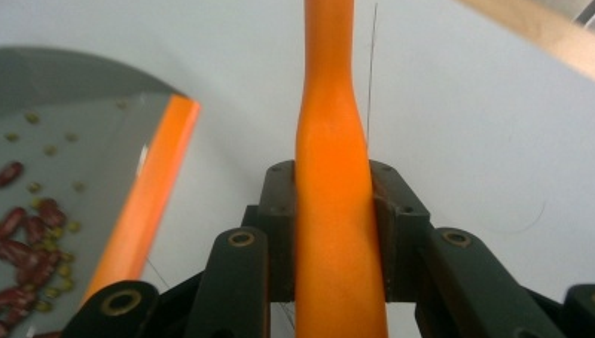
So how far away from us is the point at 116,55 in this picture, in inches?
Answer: 8 in
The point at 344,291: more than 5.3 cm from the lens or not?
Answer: Yes
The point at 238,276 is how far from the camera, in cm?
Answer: 6 cm
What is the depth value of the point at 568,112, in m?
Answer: 0.22 m
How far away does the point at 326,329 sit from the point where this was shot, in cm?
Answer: 7 cm
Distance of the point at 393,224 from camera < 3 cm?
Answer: No
